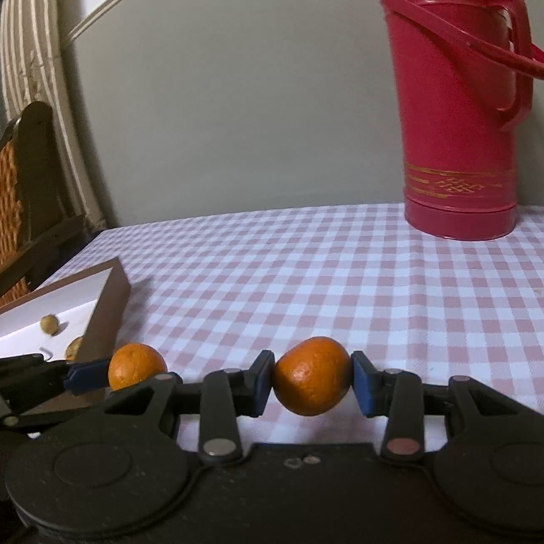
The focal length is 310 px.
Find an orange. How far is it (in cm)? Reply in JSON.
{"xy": [311, 378], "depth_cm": 12.1}
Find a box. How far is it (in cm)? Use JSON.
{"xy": [88, 301], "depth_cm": 33.9}
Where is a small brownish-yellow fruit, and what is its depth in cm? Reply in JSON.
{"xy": [49, 324], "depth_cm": 27.9}
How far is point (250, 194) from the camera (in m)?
0.54
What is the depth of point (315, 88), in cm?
40.5
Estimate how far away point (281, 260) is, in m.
0.35
